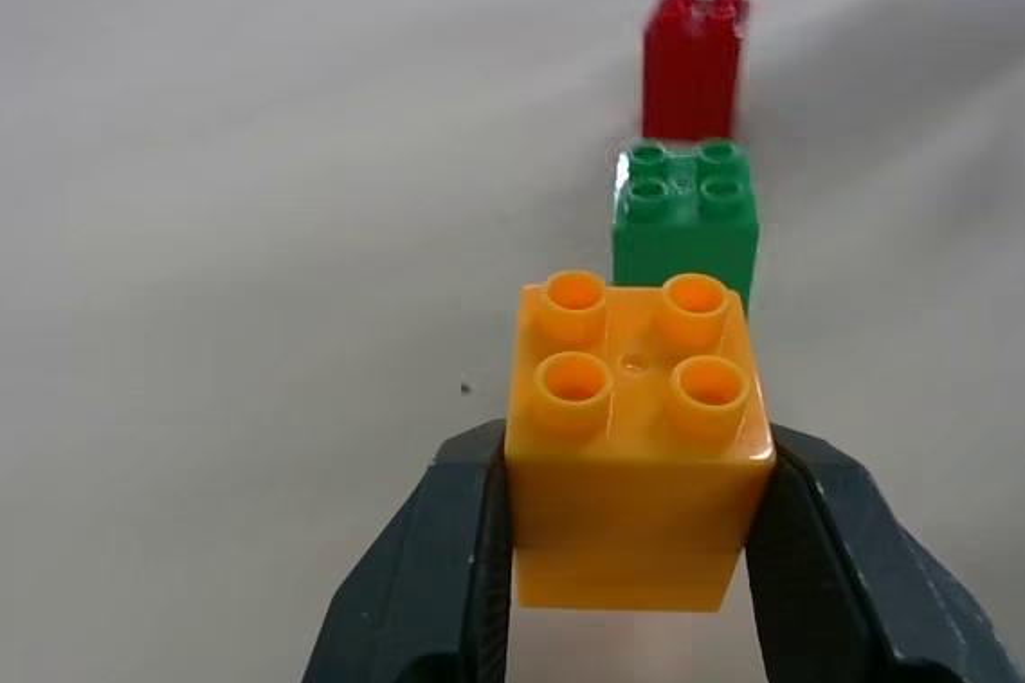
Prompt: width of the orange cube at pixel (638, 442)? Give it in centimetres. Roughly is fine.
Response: 3

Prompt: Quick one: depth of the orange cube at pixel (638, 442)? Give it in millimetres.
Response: 86

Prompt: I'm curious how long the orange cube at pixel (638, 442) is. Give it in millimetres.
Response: 46

